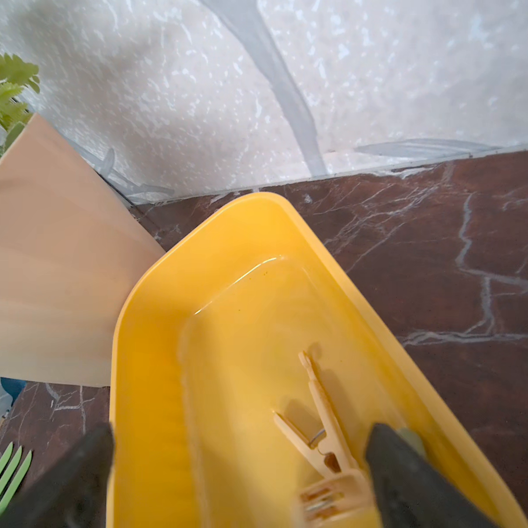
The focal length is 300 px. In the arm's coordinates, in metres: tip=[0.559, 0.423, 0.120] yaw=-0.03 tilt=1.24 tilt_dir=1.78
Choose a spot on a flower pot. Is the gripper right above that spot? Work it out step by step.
Flower pot: pixel (8, 283)
Going straight down, the gripper lands at: (335, 474)
Offset right in the picture ≈ -0.145 m
Offset up in the picture ≈ 0.088 m
Picture right, in the arm's axes = (cos(yaw), sin(yaw)) = (cos(-0.03), sin(-0.03)) = (1.000, -0.030)
Picture up, in the arm's axes = (-sin(yaw), cos(yaw)) = (0.030, 1.000)
Move = offset right × picture right + offset up × picture up = -0.145 × (1.000, -0.030) + 0.088 × (0.030, 1.000) = (-0.142, 0.092) m
Goal = tip + move = (0.559, 0.423) + (-0.142, 0.092) = (0.417, 0.515) m
Length of the move = √((-0.142)² + 0.092²) = 0.169 m
Lined up (within 0.02 m)? 0.169 ≥ 0.02, so no
